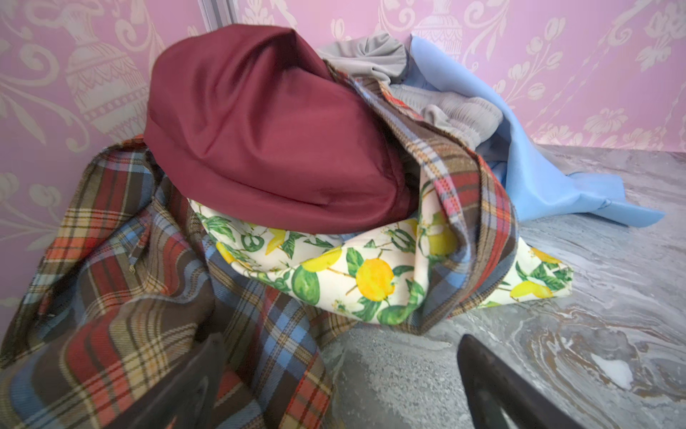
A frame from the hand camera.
### Consider the plaid garment near (134, 288). Is the grey garment near (372, 55) to its right or its left in the image?
right

### which way does the grey garment near (372, 55) move in the image to get to the blue fabric near (544, 192), up or down?
down

### Which way, up or down in the image, would the plaid garment near (134, 288) have to slide to end up at the blue fabric near (544, 192)?
up

